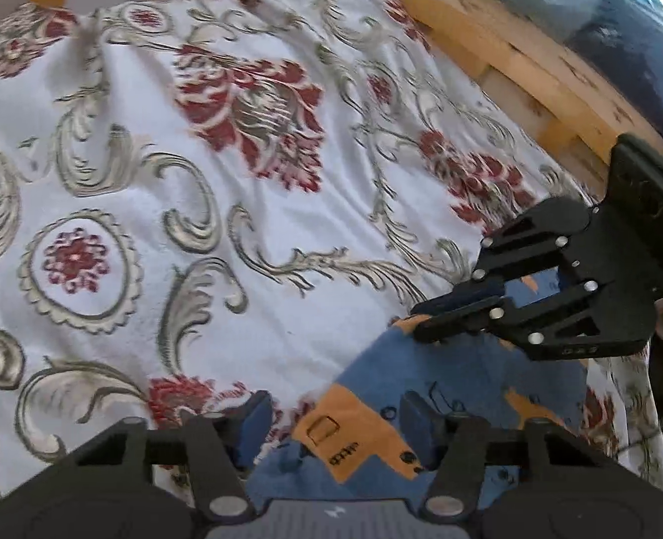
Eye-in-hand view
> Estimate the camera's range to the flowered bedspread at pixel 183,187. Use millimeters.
I'd say 207 millimeters.
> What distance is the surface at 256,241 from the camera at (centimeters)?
Maybe 24.7 centimeters.
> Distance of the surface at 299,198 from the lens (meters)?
Roughly 0.293 meters.
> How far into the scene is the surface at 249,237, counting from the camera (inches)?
Approximately 9.5 inches.
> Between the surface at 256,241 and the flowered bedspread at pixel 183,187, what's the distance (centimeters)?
Close to 6.4 centimeters.
